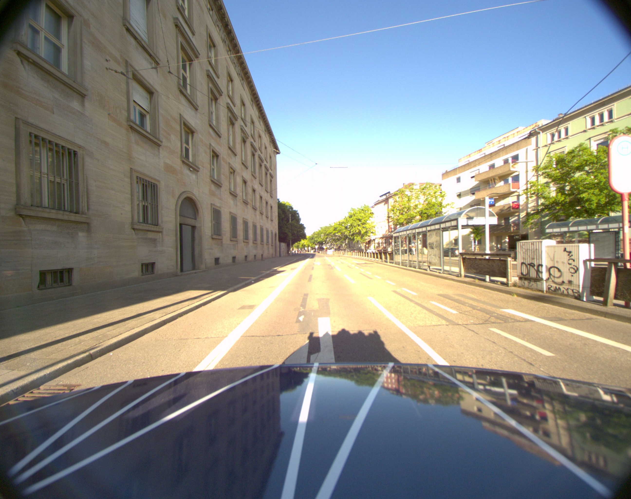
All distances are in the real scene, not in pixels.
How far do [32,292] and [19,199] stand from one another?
7.82 feet

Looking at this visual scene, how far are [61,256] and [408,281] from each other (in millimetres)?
12303

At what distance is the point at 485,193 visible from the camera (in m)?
33.4

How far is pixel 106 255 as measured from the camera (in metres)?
7.81

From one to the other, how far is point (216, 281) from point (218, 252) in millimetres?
5920

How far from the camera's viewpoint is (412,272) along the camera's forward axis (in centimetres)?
1312

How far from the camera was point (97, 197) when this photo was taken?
7555 millimetres

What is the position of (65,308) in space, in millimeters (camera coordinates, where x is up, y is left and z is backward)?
(-1523, 6765, -5955)

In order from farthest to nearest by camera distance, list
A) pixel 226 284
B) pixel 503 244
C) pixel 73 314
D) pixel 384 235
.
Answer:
pixel 384 235
pixel 503 244
pixel 226 284
pixel 73 314

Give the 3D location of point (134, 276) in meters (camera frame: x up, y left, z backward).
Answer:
(-1.01, 7.37, -8.98)

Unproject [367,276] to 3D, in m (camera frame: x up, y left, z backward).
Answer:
(-1.39, -2.88, -12.48)

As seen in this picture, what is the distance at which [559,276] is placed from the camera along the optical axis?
19.0ft

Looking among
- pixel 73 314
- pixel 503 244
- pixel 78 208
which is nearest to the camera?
pixel 73 314

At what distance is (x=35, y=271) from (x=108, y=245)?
2185 millimetres

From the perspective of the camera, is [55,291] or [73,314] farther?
[55,291]

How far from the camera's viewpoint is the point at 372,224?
63.3 m

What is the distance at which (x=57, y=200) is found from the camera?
662 cm

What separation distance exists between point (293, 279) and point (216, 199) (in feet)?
29.5

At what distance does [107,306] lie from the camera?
20.7ft

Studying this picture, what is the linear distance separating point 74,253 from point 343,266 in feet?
51.9

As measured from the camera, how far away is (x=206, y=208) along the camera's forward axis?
14.9 m

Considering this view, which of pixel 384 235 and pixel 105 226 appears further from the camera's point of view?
pixel 384 235

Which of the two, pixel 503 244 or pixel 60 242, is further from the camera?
pixel 503 244
